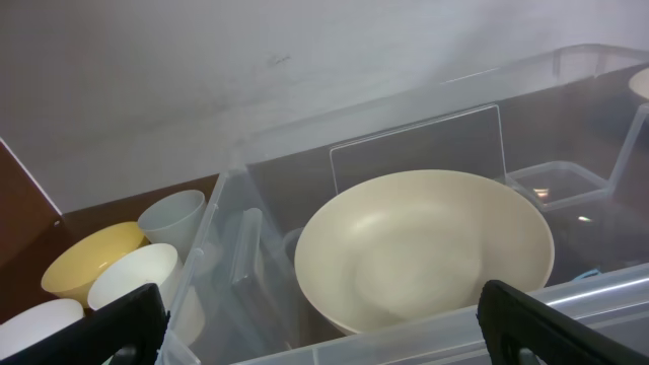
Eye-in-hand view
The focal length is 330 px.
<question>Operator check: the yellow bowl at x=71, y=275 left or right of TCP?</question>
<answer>The yellow bowl at x=71, y=275? left.</answer>
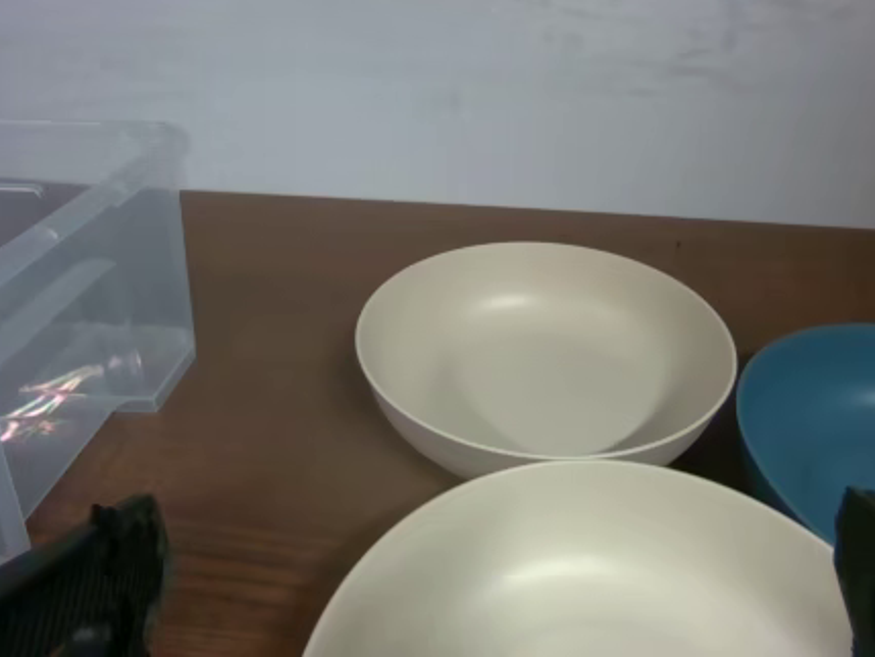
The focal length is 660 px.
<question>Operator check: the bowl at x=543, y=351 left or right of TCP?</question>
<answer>The bowl at x=543, y=351? right.</answer>
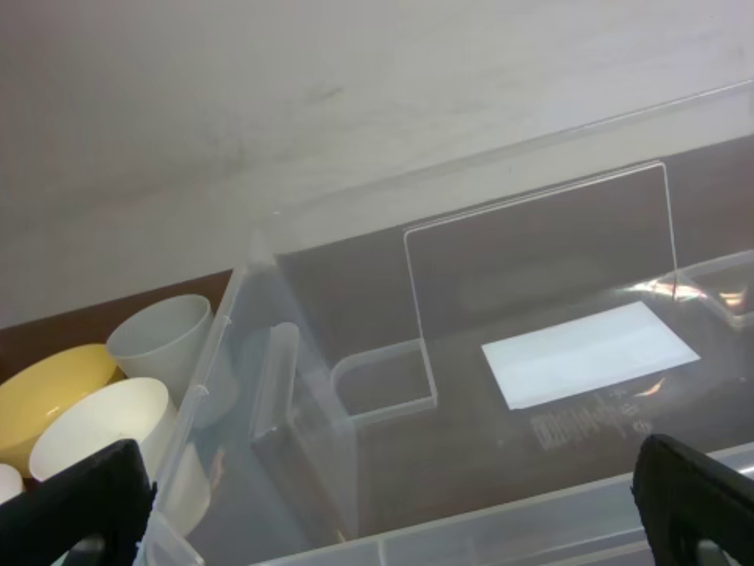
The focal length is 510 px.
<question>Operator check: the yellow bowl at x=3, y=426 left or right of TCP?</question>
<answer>The yellow bowl at x=3, y=426? left.</answer>
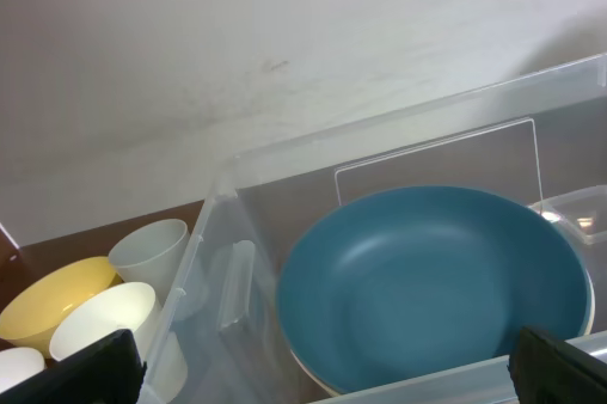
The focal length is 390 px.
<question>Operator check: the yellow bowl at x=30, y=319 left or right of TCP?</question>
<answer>The yellow bowl at x=30, y=319? left.</answer>
